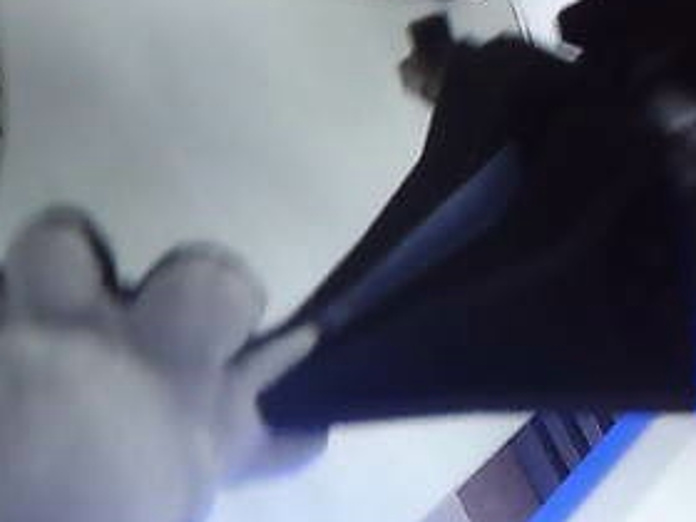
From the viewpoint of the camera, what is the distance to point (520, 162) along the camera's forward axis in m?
0.221

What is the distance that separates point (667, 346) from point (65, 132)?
20.5cm

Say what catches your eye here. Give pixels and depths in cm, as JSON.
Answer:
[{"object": "octopus", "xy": [85, 438], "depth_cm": 19.1}]

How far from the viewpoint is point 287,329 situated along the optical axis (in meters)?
0.214

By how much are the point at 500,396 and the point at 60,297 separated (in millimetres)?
84

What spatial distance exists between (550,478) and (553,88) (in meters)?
0.250

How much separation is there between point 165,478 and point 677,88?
112 millimetres

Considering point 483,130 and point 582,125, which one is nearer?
point 582,125

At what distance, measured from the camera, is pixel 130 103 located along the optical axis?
36.1 centimetres

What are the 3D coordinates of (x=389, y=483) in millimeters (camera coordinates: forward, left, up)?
(394, -14, -77)

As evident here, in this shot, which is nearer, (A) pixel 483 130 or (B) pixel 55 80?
(A) pixel 483 130

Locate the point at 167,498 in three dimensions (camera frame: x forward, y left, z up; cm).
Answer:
(19.4, 3.1, -4.1)

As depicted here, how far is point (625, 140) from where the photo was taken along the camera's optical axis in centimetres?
19.7

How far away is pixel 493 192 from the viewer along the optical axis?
0.220 m

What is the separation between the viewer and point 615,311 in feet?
0.702

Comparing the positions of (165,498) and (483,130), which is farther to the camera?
(483,130)

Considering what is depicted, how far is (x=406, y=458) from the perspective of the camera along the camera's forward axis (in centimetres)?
40.1

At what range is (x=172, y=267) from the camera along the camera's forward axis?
0.200 m
